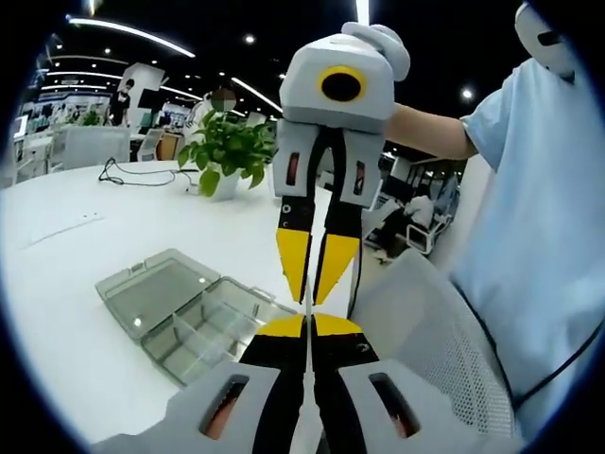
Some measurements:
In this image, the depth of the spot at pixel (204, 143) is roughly 558 millimetres.
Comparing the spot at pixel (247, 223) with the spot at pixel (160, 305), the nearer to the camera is the spot at pixel (160, 305).
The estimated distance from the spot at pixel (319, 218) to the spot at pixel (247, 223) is 365 millimetres.
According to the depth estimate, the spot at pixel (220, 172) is 593 millimetres from the camera.
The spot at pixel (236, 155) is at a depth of 594 millimetres.
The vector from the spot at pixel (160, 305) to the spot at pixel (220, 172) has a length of 507 millimetres.
